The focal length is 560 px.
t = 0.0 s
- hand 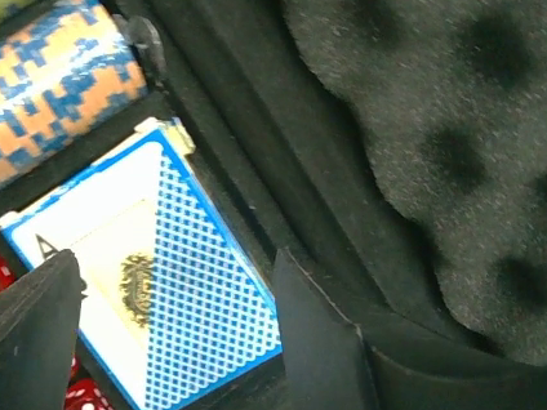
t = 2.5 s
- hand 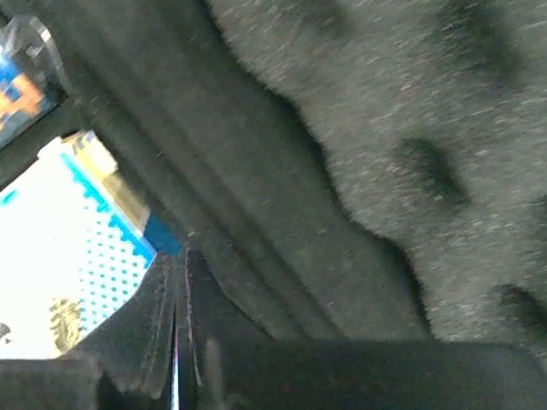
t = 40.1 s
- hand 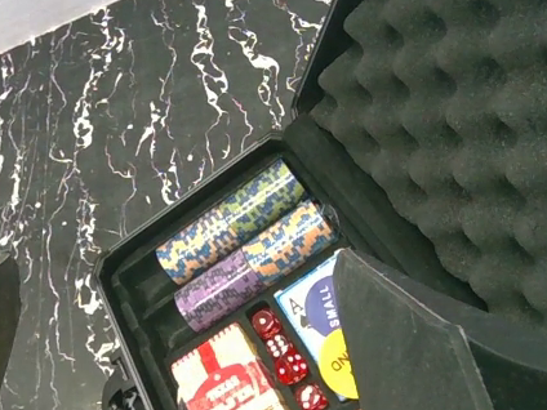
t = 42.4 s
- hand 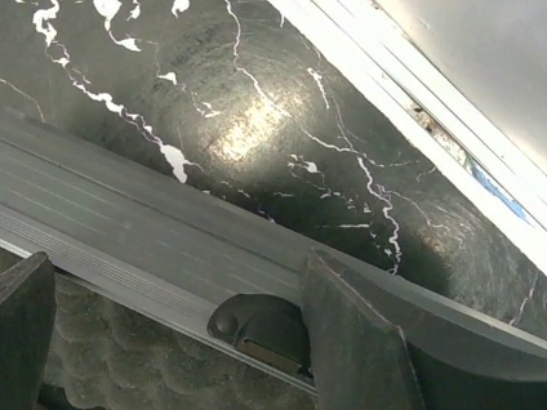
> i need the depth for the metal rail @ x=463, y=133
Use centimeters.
37.1
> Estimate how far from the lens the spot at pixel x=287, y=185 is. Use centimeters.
35.4
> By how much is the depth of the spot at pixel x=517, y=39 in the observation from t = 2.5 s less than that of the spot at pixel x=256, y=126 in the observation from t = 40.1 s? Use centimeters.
43.5
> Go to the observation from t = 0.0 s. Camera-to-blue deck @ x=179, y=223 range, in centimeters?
18.4
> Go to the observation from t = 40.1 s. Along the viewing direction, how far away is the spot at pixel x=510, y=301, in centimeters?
36.2
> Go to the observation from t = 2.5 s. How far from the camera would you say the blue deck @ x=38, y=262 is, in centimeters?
15.6
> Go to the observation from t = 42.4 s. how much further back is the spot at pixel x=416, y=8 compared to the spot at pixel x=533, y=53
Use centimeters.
5.2
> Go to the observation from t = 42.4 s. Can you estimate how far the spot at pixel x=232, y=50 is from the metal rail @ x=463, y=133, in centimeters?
15.4
